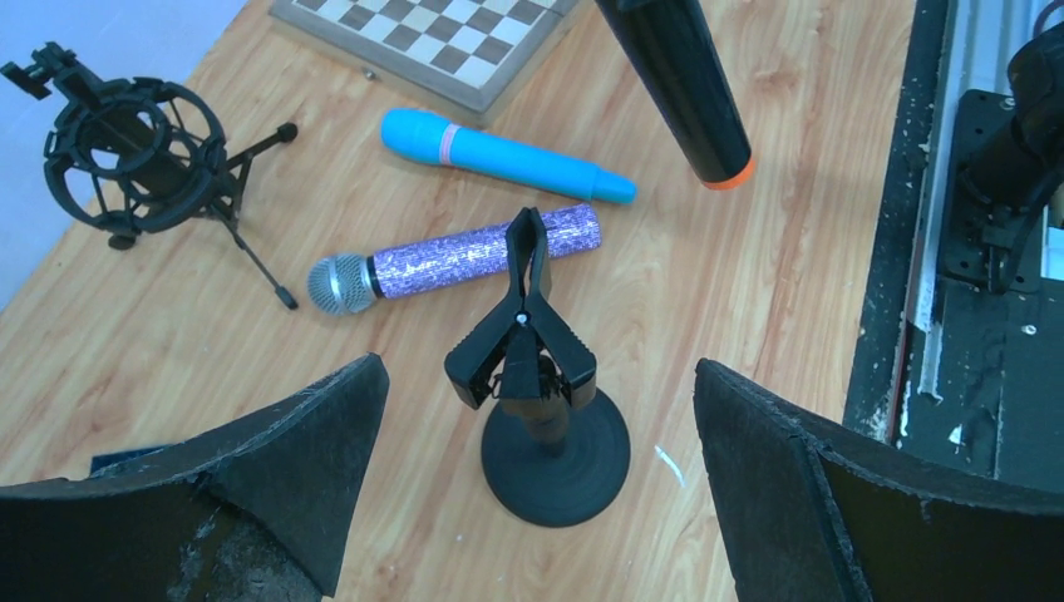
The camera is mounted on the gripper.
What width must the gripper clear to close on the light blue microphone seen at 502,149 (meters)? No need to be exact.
About 0.03 meters
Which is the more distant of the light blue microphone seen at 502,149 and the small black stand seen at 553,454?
The light blue microphone
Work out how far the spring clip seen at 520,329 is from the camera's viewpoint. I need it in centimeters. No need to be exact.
About 19 centimeters
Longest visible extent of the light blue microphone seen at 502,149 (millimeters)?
About 232 millimeters
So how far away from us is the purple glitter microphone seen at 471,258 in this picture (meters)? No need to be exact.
About 0.44 meters
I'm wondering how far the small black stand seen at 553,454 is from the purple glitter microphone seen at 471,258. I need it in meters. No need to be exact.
About 0.17 meters
